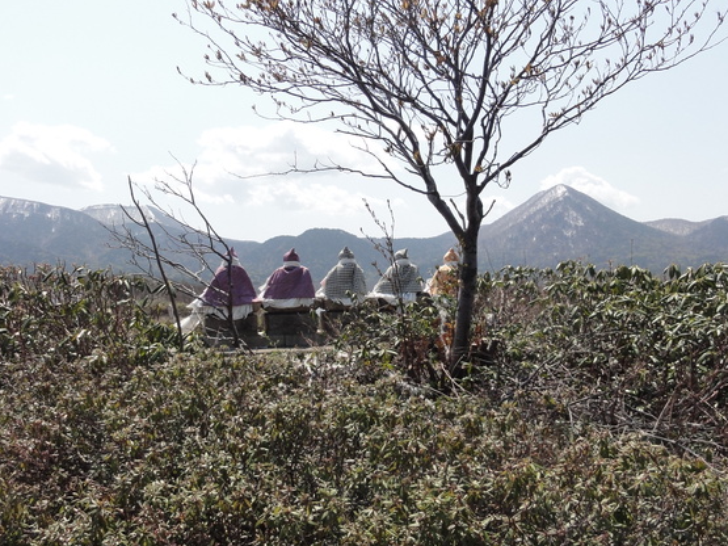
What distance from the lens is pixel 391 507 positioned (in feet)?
7.17

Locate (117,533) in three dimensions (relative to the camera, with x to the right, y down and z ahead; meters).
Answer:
(-0.82, 0.87, 2.31)

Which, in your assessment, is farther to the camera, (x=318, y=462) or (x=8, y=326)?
(x=8, y=326)

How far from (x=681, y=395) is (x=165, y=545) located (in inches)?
128

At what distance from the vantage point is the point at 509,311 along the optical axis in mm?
6299

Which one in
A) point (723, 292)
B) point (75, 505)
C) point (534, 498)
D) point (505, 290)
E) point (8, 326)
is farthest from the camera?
point (505, 290)

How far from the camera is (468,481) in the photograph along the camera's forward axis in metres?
2.35

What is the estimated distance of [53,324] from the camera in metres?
5.66

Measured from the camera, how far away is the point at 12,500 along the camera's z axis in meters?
2.45

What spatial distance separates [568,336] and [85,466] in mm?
3314

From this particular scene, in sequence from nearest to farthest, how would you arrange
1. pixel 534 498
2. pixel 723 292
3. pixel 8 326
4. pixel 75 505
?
1. pixel 534 498
2. pixel 75 505
3. pixel 723 292
4. pixel 8 326

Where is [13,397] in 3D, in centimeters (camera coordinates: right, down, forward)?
(-188, 66, 372)

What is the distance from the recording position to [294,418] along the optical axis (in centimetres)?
284

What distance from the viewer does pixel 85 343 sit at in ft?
17.4

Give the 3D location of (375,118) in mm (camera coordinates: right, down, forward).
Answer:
(90, -1160, 5111)

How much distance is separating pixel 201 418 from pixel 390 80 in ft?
9.84

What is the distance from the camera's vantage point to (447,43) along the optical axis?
4925 millimetres

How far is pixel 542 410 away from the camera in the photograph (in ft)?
11.8

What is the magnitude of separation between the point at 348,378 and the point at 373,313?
2.01 m

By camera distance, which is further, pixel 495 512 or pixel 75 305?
pixel 75 305

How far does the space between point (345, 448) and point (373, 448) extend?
0.70 ft

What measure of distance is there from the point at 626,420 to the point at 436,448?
5.43 ft

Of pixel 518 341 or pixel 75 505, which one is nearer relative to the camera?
pixel 75 505
